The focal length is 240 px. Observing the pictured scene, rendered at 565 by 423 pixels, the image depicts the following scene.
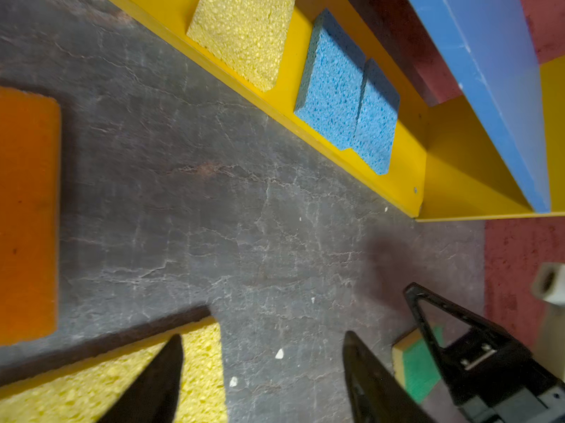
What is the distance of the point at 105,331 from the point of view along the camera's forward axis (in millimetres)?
140

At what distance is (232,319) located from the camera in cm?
19.4

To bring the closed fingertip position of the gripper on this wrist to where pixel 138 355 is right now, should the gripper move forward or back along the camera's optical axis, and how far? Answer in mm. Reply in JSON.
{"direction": "forward", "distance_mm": 42}

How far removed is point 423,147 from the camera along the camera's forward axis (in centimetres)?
42.5

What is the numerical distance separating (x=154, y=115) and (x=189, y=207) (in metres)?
0.068

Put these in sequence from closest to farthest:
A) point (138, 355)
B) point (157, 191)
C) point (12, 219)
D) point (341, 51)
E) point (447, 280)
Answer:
point (12, 219) → point (138, 355) → point (157, 191) → point (341, 51) → point (447, 280)

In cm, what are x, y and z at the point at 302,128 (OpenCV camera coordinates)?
(1.9, -7.9, 24.6)

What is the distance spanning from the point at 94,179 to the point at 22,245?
0.164 feet

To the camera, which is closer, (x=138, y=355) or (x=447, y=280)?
(x=138, y=355)

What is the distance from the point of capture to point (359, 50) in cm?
29.5

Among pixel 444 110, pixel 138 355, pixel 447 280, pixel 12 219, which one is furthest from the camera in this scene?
pixel 447 280

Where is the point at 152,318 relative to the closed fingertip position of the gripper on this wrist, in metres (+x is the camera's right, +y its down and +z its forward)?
(-0.082, 0.019, 0.062)

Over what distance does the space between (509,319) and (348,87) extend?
678mm

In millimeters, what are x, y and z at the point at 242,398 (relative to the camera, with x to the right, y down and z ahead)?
(-34, 144, 195)

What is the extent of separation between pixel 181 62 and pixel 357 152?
0.682 ft

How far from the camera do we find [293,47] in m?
0.244

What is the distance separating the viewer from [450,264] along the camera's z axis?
1.618 ft

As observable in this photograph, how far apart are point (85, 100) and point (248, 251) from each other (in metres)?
0.153

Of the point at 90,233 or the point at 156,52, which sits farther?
the point at 156,52

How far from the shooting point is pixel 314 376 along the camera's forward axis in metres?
0.247

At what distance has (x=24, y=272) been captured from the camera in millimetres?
106

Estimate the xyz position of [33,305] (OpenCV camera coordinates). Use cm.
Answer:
(-12.2, 4.3, 10.7)

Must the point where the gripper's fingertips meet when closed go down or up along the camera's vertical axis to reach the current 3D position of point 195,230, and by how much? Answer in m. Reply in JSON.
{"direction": "up", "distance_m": 0.036}

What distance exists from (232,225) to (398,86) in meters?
0.343

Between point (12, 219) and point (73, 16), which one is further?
point (73, 16)

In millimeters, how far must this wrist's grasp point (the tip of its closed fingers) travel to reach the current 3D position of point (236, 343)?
117

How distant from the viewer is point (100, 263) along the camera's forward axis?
140mm
